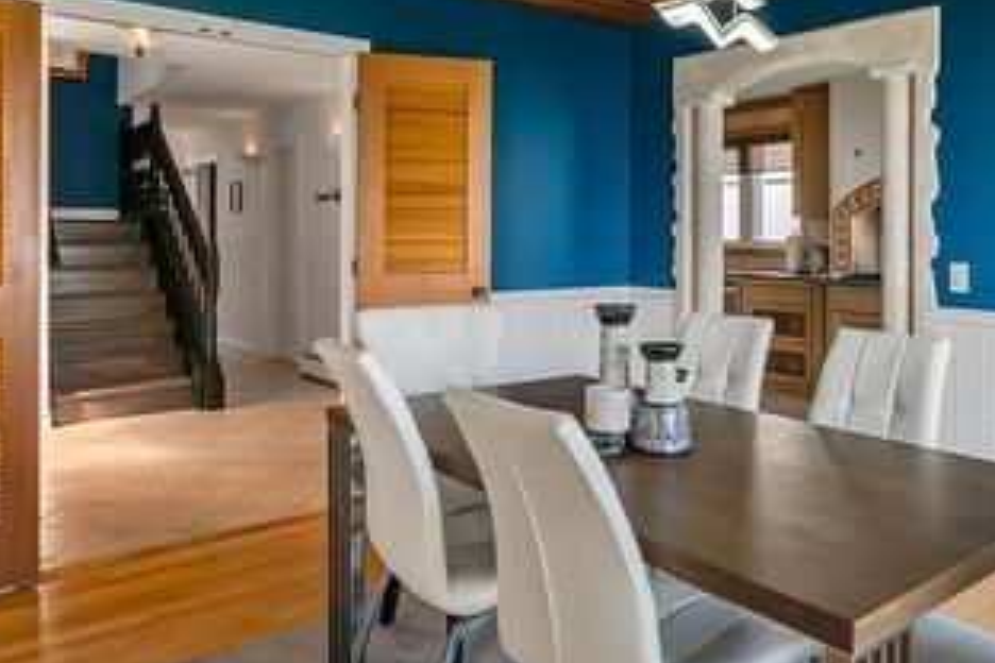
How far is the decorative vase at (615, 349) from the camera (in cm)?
229.3
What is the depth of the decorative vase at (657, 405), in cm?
202.9
